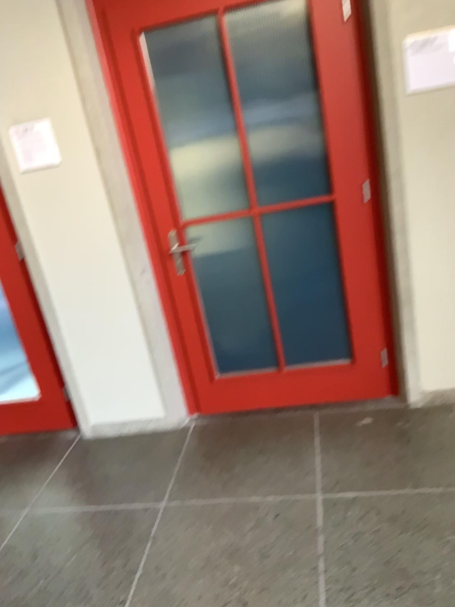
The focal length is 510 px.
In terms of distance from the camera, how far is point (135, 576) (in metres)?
1.91

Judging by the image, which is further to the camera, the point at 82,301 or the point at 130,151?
the point at 82,301

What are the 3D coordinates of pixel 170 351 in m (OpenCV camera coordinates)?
(-0.32, 0.27, 2.80)

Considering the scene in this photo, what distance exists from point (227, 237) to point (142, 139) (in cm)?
117

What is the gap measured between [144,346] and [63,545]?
101 centimetres

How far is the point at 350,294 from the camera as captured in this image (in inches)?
100

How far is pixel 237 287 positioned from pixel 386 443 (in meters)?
1.59

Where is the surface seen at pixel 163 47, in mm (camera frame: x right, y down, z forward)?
(-419, -1644, 3301)

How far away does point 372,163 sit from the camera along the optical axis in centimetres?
236

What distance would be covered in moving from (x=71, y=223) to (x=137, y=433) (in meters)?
1.20

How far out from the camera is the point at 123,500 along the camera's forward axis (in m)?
2.34

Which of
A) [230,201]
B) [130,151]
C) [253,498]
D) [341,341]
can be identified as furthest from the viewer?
[230,201]

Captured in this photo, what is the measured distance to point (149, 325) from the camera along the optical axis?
2688 millimetres

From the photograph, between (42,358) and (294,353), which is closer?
(294,353)

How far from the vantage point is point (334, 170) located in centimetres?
236

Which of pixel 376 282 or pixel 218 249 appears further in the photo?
pixel 218 249

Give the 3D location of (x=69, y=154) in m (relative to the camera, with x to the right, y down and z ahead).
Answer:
(-0.77, -0.71, 2.45)

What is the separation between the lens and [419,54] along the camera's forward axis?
6.92 ft

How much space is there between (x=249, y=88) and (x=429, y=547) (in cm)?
201

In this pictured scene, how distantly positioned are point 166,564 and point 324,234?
62.6 inches

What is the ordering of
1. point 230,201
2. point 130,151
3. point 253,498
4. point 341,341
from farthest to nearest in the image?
point 230,201 → point 341,341 → point 130,151 → point 253,498

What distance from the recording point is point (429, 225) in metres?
2.33

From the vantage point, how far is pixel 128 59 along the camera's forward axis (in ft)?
7.60
